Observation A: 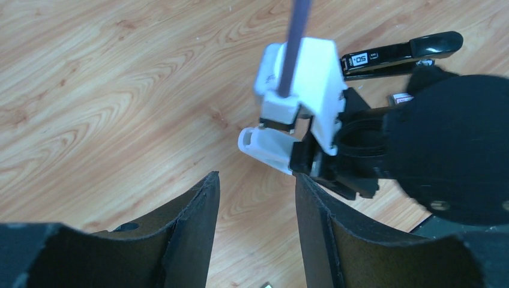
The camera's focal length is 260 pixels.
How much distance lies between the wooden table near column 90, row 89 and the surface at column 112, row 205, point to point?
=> 0.157 m
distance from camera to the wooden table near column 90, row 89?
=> 0.343 m
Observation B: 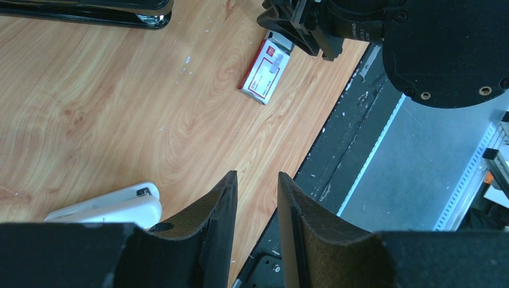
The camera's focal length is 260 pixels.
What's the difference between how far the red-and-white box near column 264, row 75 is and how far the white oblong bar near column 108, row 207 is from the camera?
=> 0.072 m
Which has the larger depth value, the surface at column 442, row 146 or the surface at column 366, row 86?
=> the surface at column 442, row 146
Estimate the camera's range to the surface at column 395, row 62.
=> 0.122 m
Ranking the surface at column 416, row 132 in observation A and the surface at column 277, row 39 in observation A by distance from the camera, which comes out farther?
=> the surface at column 277, row 39 in observation A
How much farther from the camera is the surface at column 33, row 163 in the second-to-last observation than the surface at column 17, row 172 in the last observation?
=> 0.096 m
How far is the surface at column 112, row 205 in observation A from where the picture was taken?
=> 0.335 m
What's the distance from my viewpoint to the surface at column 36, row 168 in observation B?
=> 0.239 m
